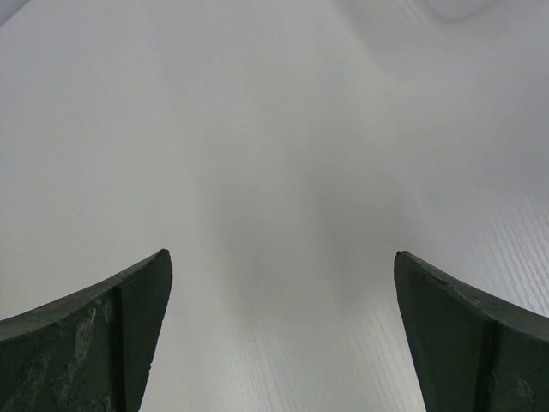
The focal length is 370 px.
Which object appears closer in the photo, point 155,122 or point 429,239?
point 429,239

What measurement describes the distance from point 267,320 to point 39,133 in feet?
1.164

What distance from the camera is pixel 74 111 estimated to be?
16.49 inches

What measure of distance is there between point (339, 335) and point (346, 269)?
1.82 inches

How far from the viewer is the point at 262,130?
31.0 cm

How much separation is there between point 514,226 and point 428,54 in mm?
132

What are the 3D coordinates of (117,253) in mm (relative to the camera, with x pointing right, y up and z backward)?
(-150, -46, -362)

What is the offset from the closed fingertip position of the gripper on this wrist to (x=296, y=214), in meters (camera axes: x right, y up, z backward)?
(0.014, 0.015, -0.138)

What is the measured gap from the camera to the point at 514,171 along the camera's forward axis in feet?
0.739

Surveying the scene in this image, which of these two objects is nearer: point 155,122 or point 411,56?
point 411,56

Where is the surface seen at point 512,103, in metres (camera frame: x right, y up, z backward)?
(0.154, 0.066, -0.231)

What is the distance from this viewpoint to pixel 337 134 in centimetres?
28.1

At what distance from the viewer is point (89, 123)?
1.329 feet

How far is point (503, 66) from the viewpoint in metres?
0.236

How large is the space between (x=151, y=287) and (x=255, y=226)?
0.176m

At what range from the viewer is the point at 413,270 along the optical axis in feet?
0.409

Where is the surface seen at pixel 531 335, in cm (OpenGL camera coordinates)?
(4.9, -2.5, -6.8)

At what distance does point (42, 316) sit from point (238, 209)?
0.226 m

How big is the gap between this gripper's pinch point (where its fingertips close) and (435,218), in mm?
140

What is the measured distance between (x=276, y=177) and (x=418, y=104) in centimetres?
11.8

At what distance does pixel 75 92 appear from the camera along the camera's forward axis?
0.422 m

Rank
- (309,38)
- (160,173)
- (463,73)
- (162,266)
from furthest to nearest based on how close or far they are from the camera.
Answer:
(160,173) > (309,38) > (463,73) > (162,266)

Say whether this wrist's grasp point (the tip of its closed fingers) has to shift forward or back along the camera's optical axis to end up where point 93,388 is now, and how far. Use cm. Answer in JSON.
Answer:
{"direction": "back", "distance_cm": 5.8}

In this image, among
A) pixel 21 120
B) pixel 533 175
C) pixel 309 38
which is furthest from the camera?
pixel 21 120

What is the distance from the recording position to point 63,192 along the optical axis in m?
0.409

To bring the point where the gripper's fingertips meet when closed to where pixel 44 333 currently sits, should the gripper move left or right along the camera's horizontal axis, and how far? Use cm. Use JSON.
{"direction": "left", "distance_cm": 4.8}

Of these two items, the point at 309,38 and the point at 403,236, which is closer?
the point at 403,236
